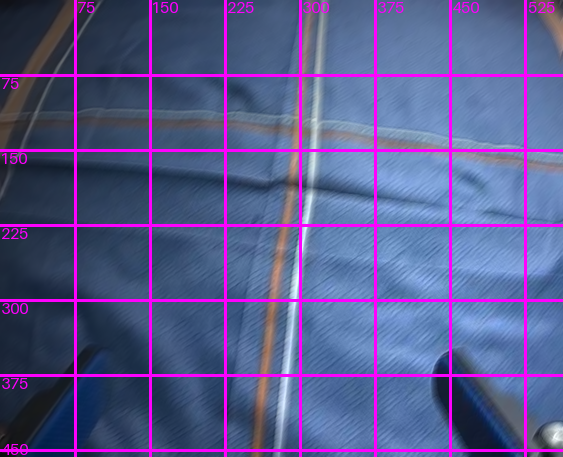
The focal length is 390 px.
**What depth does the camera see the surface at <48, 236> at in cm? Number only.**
19.4

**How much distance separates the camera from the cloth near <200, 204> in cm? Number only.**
19.5

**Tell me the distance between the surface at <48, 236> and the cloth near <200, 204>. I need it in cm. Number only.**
9.4

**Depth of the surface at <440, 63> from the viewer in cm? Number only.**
22.2

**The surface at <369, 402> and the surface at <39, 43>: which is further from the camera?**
surface at <39, 43>

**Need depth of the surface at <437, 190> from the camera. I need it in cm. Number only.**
19.0

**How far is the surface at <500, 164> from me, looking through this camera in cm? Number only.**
19.4

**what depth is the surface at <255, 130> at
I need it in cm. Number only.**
20.9

